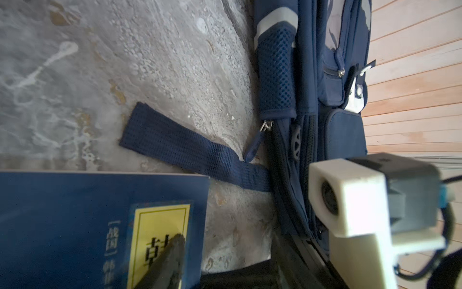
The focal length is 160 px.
Input: Hand placement for shoving the blue book away from the gripper: right or left side of it, from the camera's view?
Output: right
Input: Would tapping the blue book from the left move it closer to the middle of the image?
Output: yes
